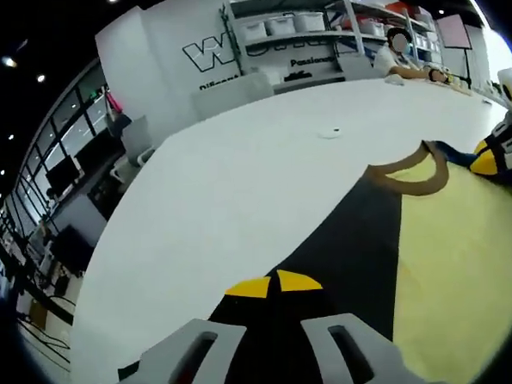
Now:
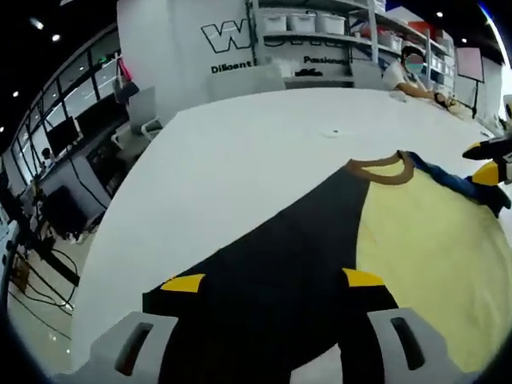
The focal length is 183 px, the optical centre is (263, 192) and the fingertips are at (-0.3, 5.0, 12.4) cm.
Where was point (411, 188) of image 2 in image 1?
[451, 192]
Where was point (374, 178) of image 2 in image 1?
[405, 188]
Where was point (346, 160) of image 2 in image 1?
[364, 167]
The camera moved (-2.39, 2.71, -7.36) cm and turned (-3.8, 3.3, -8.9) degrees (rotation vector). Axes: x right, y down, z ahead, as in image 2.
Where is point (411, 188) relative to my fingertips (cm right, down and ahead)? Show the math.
Match in image 1: (451, 192)
Lens distortion: too large to triangulate
Depth ≈ 20.3 cm
Right of the camera ≈ 21.8 cm
Down from the camera ≈ -0.6 cm
From the fingertips = (right, down, depth) - fingertips = (21.8, -0.6, 20.3) - (-0.3, 5.0, 12.4) = (22.1, -5.6, 7.9) cm
Between the fingers? no
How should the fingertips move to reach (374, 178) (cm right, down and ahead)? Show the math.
Match in image 1: (405, 188)
Lens distortion: too large to triangulate
Depth ≈ 22.7 cm
Right of the camera ≈ 16.0 cm
Down from the camera ≈ -2.0 cm
From the fingertips = (right, down, depth) - fingertips = (16.0, -2.0, 22.7) - (-0.3, 5.0, 12.4) = (16.3, -7.0, 10.3) cm
Between the fingers? no
